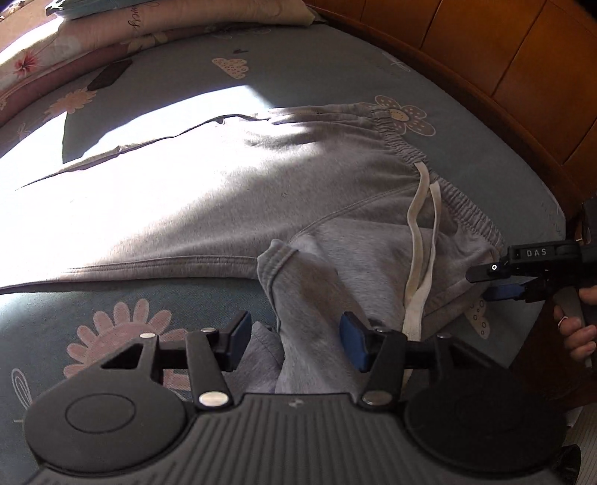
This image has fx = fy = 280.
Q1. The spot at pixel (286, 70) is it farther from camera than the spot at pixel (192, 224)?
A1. Yes

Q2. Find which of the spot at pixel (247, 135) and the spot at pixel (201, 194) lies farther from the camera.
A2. The spot at pixel (247, 135)

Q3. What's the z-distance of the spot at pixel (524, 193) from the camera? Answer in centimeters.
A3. 44cm

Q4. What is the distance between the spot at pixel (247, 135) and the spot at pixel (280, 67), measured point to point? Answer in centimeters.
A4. 28cm

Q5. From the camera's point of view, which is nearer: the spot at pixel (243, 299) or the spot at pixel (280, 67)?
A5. The spot at pixel (243, 299)

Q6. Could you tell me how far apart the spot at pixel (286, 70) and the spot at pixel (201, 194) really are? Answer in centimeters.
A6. 38cm

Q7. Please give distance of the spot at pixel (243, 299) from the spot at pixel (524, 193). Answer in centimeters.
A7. 59cm

